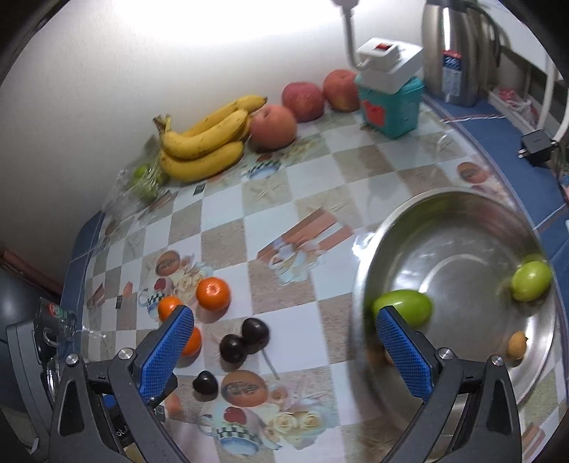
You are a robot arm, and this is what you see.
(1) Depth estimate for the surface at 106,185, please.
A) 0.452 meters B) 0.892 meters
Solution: A
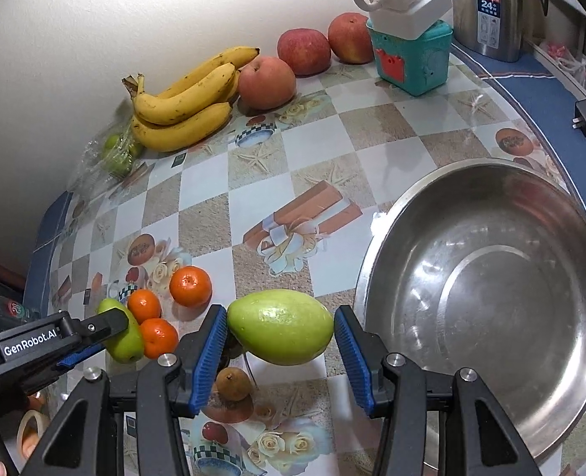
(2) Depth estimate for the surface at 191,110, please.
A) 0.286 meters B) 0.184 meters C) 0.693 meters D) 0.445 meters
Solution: A
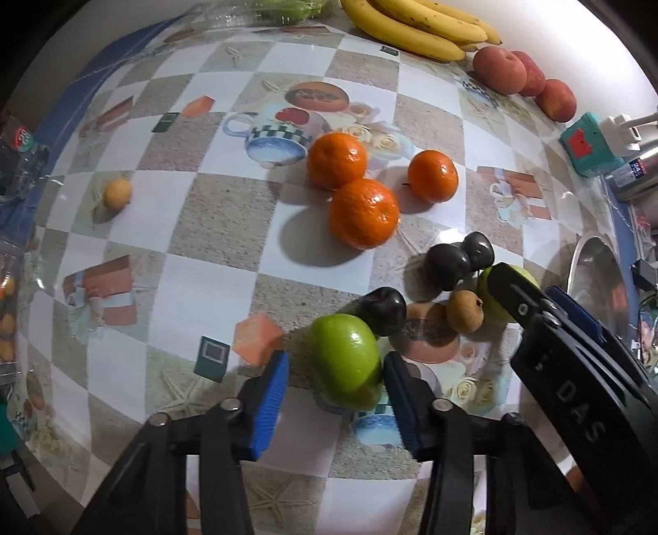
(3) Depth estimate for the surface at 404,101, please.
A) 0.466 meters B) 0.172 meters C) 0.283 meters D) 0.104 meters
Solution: B
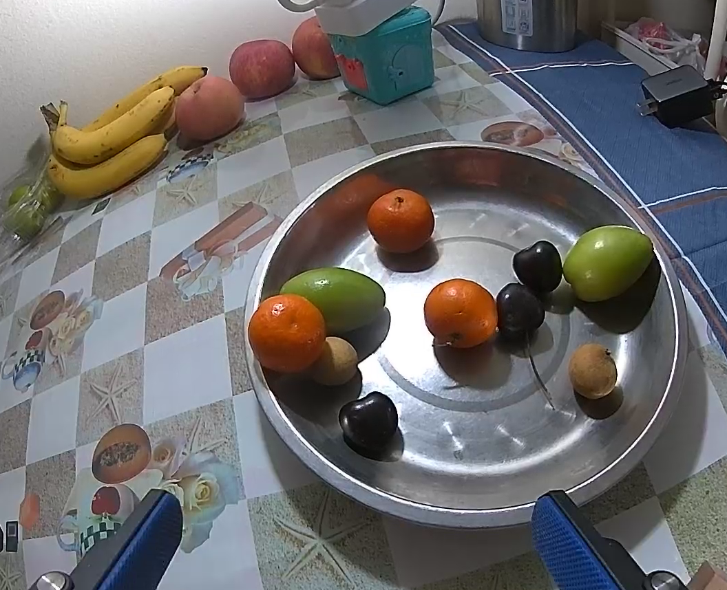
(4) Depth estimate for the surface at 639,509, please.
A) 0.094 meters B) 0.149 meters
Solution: B
